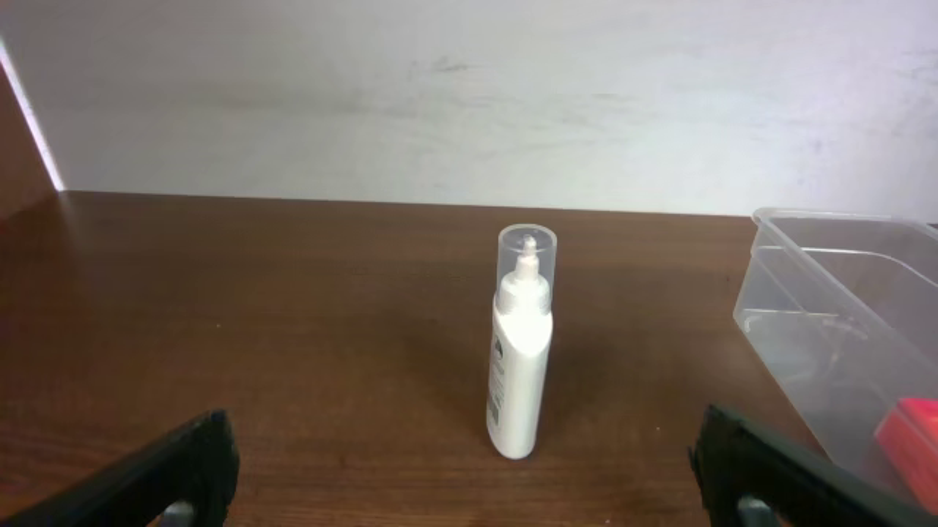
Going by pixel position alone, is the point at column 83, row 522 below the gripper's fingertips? Yes.
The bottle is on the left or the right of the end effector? Right.
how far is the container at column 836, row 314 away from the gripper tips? 29.8 centimeters.
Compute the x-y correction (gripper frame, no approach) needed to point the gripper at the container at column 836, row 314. Right by 22.5 centimeters, down by 8.2 centimeters.
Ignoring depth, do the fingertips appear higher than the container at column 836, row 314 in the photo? No.
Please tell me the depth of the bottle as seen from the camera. 24.5 centimeters.
